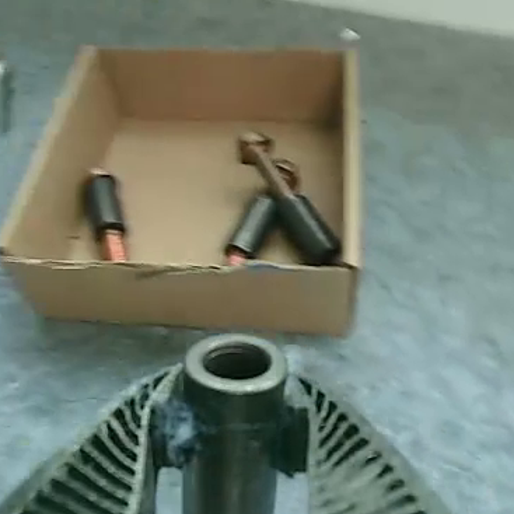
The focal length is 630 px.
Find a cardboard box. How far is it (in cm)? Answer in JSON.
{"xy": [158, 118], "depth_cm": 39.0}
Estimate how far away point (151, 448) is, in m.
0.10
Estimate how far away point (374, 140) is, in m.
0.37
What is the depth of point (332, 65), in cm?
35.1
